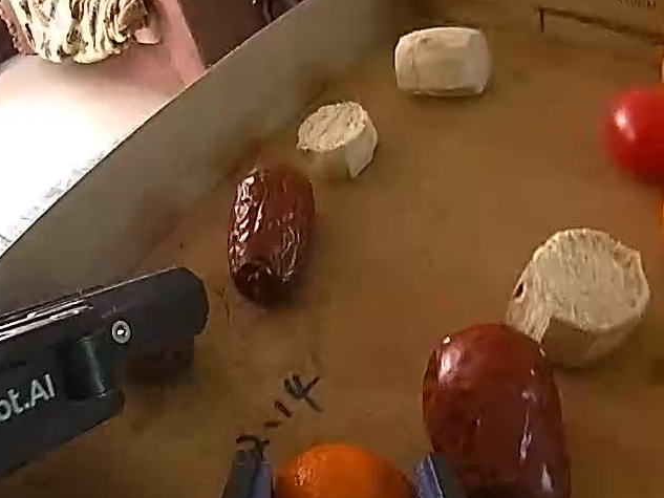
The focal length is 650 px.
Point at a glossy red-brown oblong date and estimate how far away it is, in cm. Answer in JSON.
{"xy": [272, 220], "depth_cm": 18.1}
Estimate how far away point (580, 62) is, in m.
0.229
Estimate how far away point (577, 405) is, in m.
0.146
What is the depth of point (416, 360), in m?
0.165
